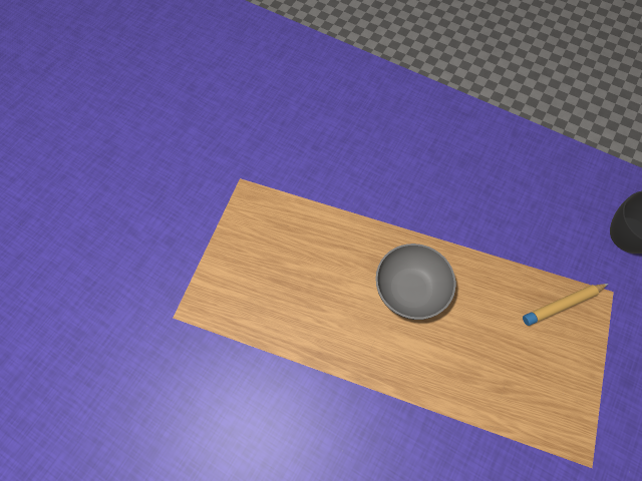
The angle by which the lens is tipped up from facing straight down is 24°.
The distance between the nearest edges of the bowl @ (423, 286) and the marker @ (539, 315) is 11.6 cm.
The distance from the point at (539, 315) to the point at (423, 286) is 17.6 cm.
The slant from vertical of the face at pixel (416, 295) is 90°.
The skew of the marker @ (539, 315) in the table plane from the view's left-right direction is 23°.
